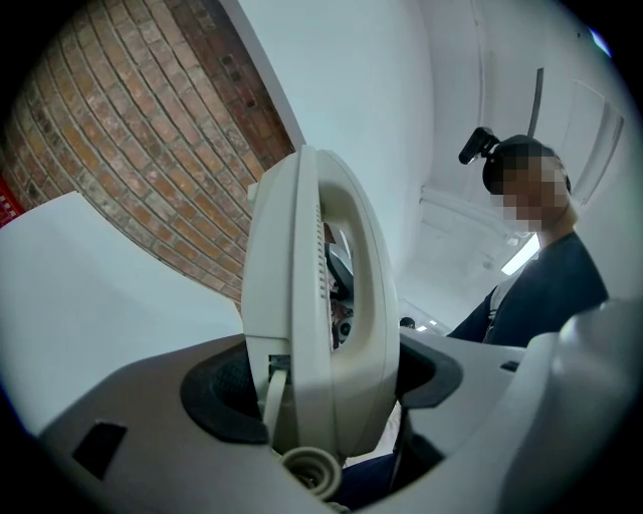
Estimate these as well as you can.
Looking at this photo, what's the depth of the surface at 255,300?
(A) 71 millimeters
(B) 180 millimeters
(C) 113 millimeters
(A)
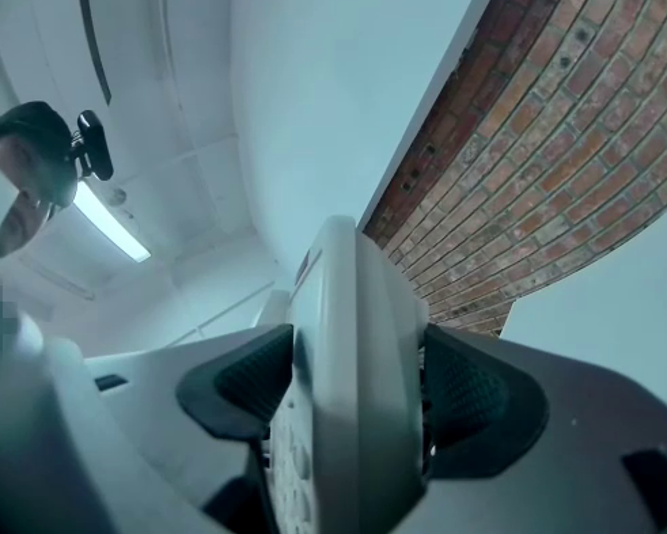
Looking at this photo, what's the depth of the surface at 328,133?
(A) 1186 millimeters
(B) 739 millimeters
(B)
